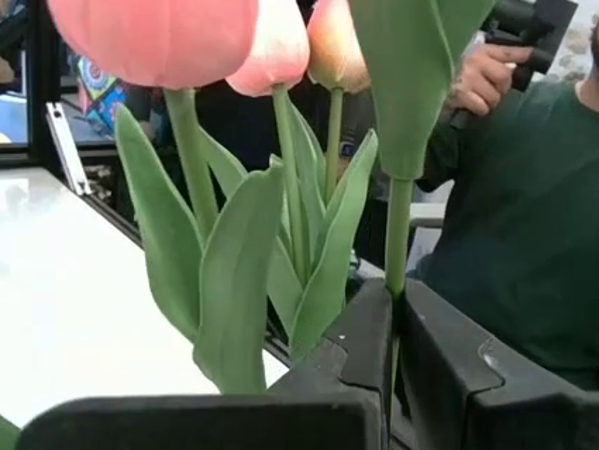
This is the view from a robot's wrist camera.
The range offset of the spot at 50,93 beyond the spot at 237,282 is 62 cm.
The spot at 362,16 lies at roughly 8 cm from the camera.
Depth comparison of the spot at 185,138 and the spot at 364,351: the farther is the spot at 185,138.
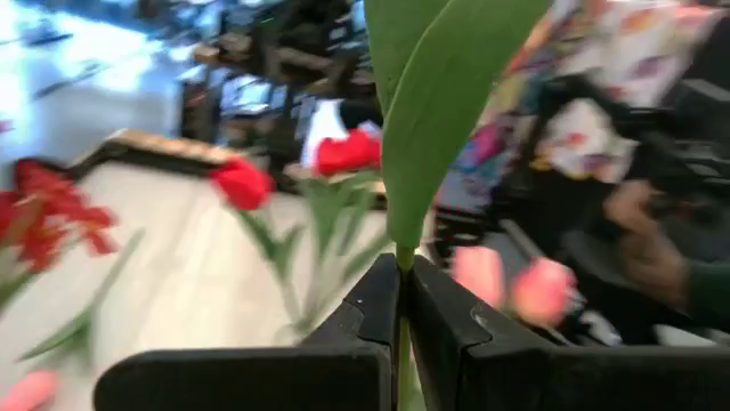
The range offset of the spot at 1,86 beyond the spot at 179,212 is 180 cm.
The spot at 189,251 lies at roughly 63 cm from the camera.
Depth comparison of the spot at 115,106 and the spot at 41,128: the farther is the spot at 115,106.
